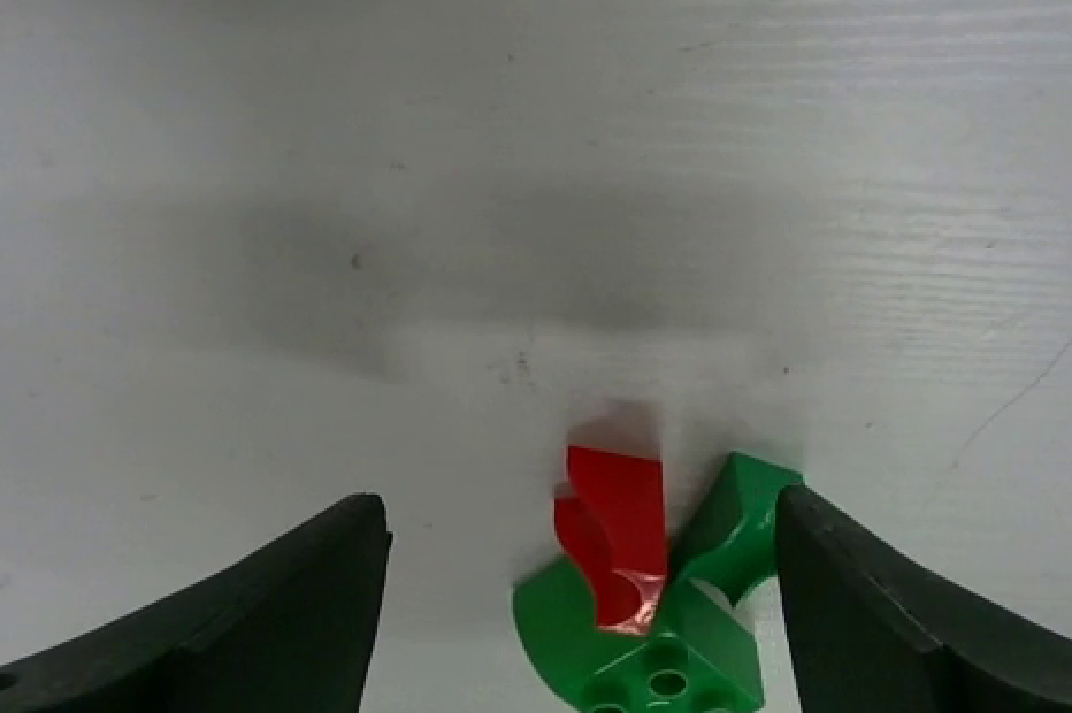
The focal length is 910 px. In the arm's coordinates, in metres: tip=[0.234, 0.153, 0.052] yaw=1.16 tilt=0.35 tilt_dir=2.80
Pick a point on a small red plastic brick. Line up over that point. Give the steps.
Small red plastic brick: at (613, 518)
Going straight down, the gripper lands at: (588, 417)
Offset right in the image ≈ 0.005 m
Offset up in the image ≈ -0.014 m
Image right, in the arm's axes = (cos(yaw), sin(yaw)) = (cos(1.16), sin(1.16)) = (0.399, 0.917)
Image up, in the arm's axes = (-sin(yaw), cos(yaw)) = (-0.917, 0.399)
Move = offset right × image right + offset up × image up = 0.005 × (0.399, 0.917) + (-0.014) × (-0.917, 0.399) = (0.015, -0.001) m
Goal = tip + move = (0.234, 0.153) + (0.015, -0.001) = (0.249, 0.152) m
Distance to move = √(0.015² + (-0.001)²) = 0.015 m
Lined up to begin with (within 0.02 m)? 0.015 < 0.02, so yes
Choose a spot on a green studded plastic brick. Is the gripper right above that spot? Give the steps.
Green studded plastic brick: at (659, 672)
Going straight down, the gripper lands at: (588, 417)
Offset right in the image ≈ 0.014 m
Offset up in the image ≈ -0.047 m
Image right, in the arm's axes = (cos(yaw), sin(yaw)) = (cos(1.16), sin(1.16)) = (0.399, 0.917)
Image up, in the arm's axes = (-sin(yaw), cos(yaw)) = (-0.917, 0.399)
Move = offset right × image right + offset up × image up = 0.014 × (0.399, 0.917) + (-0.047) × (-0.917, 0.399) = (0.049, -0.006) m
Goal = tip + move = (0.234, 0.153) + (0.049, -0.006) = (0.283, 0.147) m
Distance to move = √(0.049² + (-0.006)²) = 0.049 m
Lined up (within 0.02 m)? 0.049 ≥ 0.02, so no
